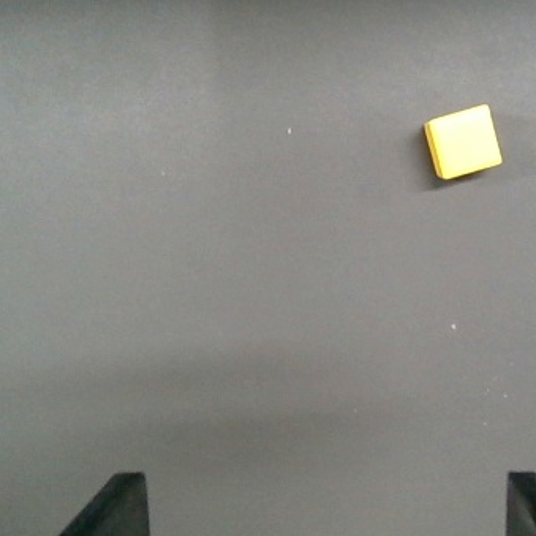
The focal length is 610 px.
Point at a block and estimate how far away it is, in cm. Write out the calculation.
Pixel: (462, 136)
Edge pixels: (430, 152), (495, 133)
Span in the image = √((495 − 430)² + (152 − 133)²) = 68 px
Actual span ≈ 5.5 cm
Distance from the camera = focal length × actual span ÷ span in the image = 610 × 5.5 ÷ 68 = 49.3 cm
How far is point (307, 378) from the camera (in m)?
0.588
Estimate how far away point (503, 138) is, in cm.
54.7
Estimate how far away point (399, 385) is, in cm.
58.8
